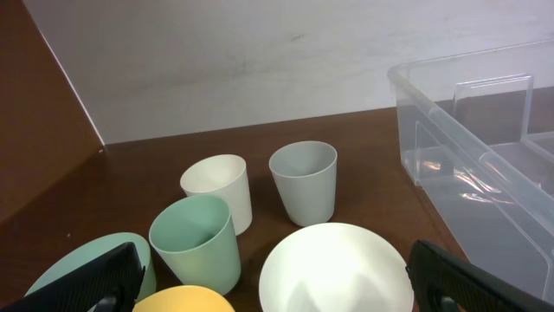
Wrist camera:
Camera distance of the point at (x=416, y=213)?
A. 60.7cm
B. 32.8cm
B.
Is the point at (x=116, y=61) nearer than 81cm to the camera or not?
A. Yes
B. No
A.
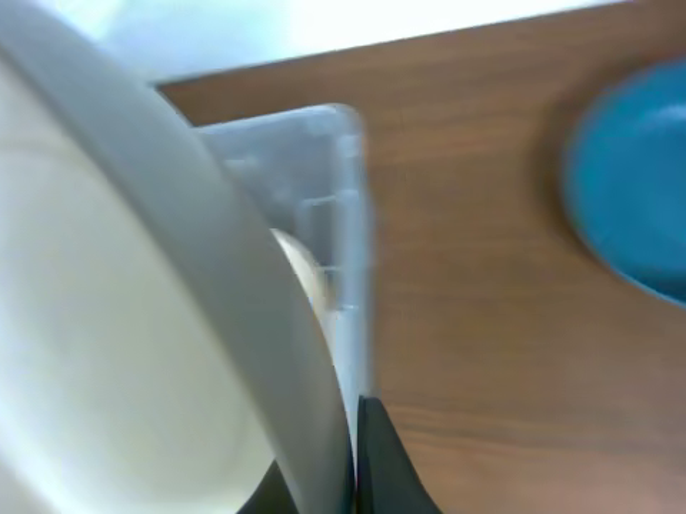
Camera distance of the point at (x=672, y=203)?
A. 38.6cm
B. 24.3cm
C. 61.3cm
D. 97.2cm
A.
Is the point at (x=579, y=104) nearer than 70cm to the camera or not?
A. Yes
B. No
A.
